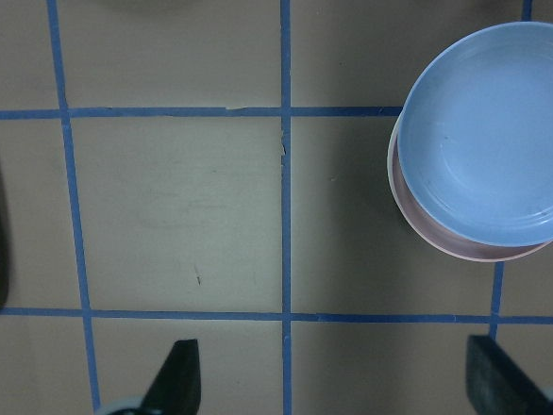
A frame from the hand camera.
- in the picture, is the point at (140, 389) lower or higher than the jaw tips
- The point at (140, 389) is lower in the picture.
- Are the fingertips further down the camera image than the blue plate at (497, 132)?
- Yes.
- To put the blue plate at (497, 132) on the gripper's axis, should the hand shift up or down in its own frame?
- Shift up.
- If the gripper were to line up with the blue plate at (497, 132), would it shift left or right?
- Right, I think.
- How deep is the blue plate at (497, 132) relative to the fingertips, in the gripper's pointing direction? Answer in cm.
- Roughly 26.9 cm ahead of the tips.
